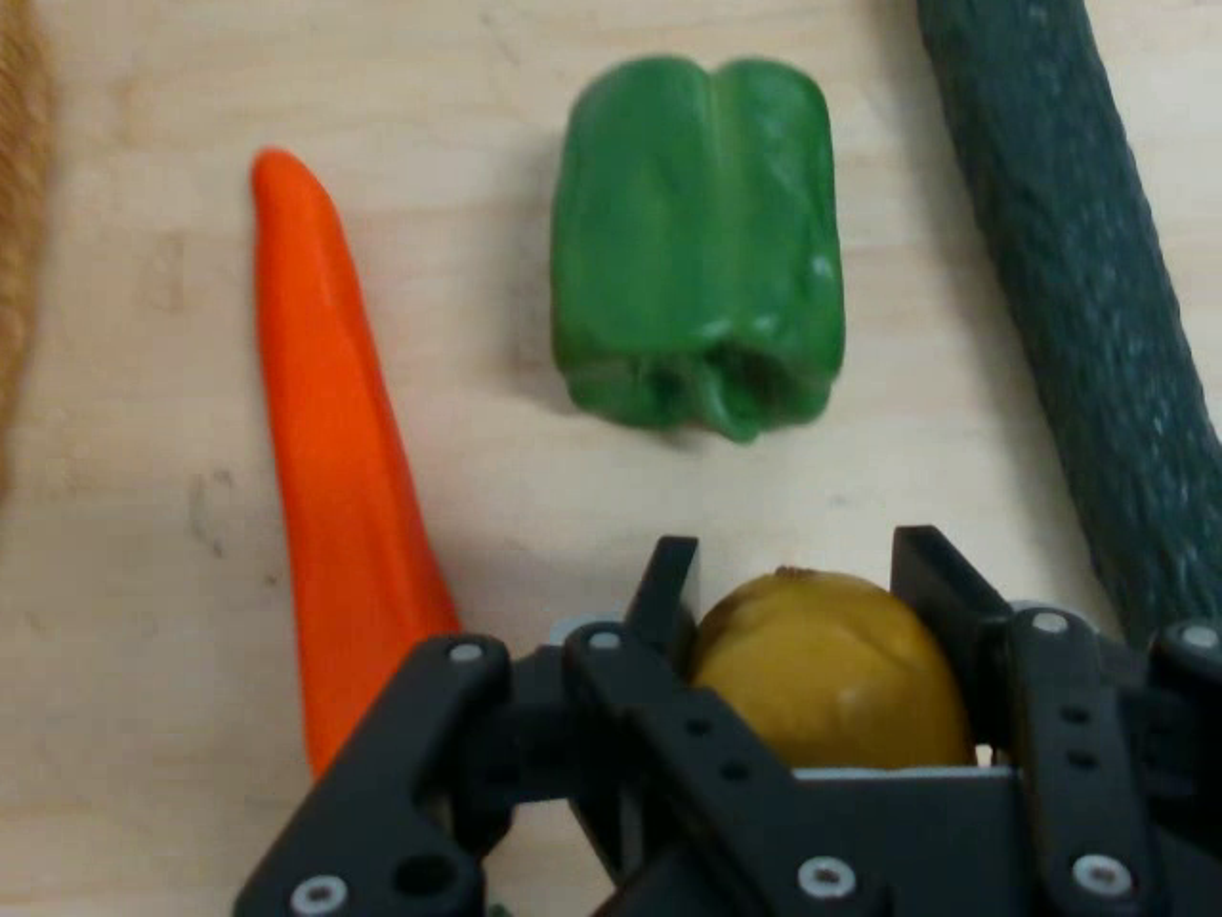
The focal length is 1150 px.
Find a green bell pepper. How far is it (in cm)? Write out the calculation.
Pixel: (699, 239)
Edges: (697, 65), (697, 426)
Size in the image = 426 - 65 = 361 px
True size ≈ 8.2 cm
Distance from the camera = focal length × true size / size in the image = 1150 × 8.2 / 361 = 26.1 cm
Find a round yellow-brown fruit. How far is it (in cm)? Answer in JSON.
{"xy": [829, 669], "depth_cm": 15.5}
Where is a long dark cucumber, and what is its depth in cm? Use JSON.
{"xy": [1087, 325], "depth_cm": 27.0}
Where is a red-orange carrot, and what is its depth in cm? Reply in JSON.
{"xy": [342, 518], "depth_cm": 26.0}
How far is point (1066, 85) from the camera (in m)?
0.279
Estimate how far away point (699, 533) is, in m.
0.290
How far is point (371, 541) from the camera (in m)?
0.258
